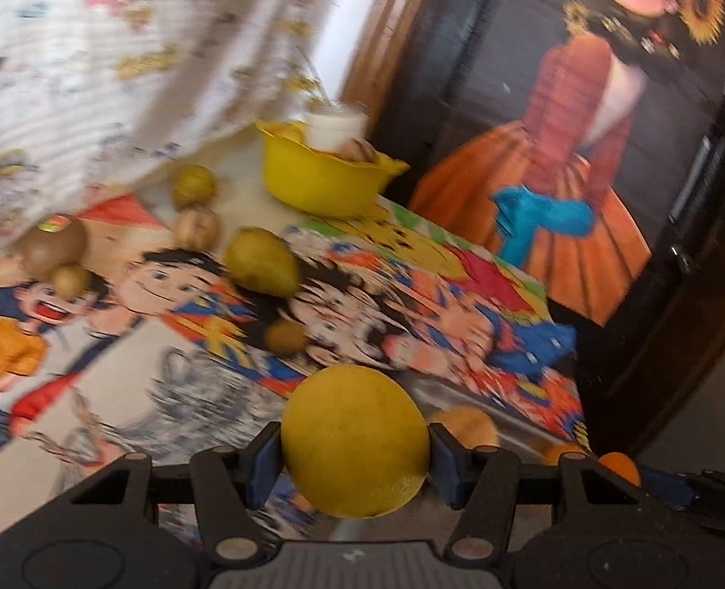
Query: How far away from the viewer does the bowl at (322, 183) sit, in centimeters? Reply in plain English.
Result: The bowl at (322, 183) sits 49.5 centimeters from the camera.
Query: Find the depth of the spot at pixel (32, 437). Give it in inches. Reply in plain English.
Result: The depth of the spot at pixel (32, 437) is 5.7 inches.
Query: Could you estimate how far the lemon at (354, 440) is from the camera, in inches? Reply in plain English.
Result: The lemon at (354, 440) is at a depth of 4.6 inches.
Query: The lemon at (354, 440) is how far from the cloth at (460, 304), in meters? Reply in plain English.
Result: The straight-line distance between the cloth at (460, 304) and the lemon at (354, 440) is 0.348 meters.
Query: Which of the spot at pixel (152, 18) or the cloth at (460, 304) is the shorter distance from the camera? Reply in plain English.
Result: Of the spot at pixel (152, 18) and the cloth at (460, 304), the shallower in depth is the spot at pixel (152, 18).
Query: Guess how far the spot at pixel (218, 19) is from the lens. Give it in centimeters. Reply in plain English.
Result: The spot at pixel (218, 19) sits 33.1 centimeters from the camera.
